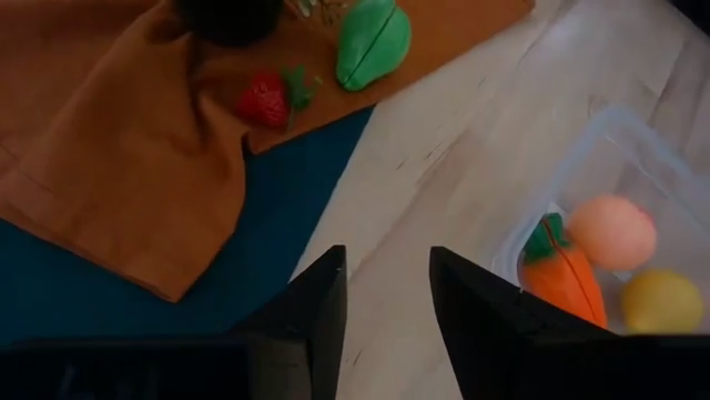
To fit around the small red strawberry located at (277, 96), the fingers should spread 33 mm.
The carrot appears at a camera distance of 218 mm.
